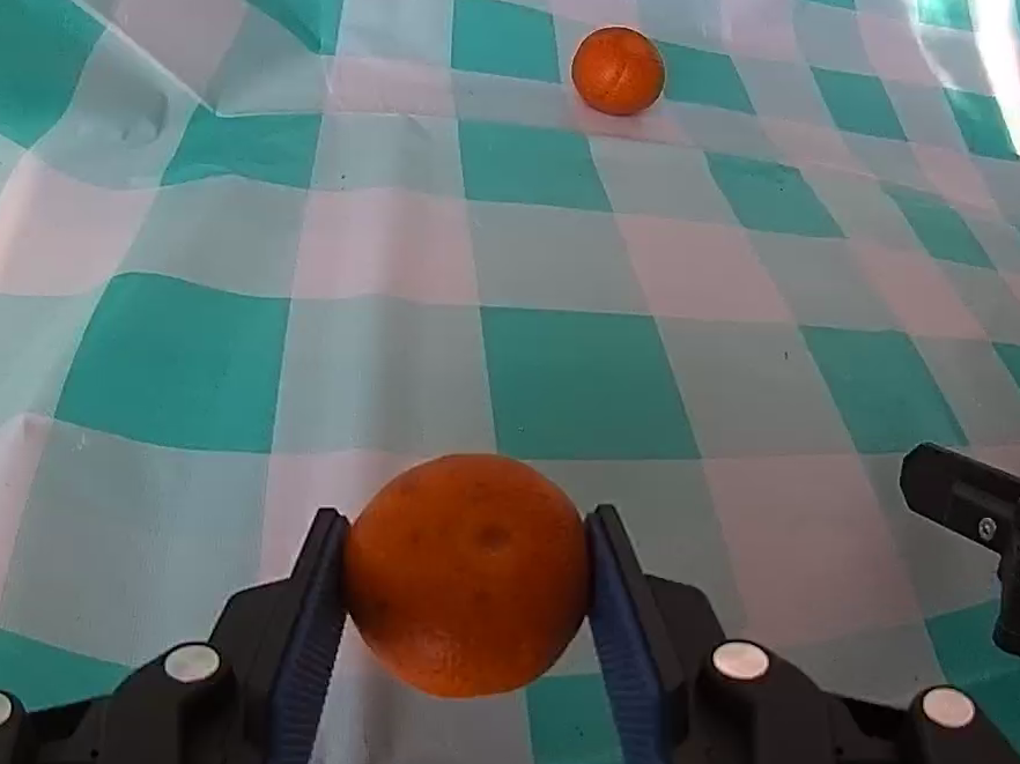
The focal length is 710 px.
The orange @ (470,555) has a width of 3.7 centimeters.
In camera coordinates, the orange @ (470,555) has a depth of 10.1 centimeters.
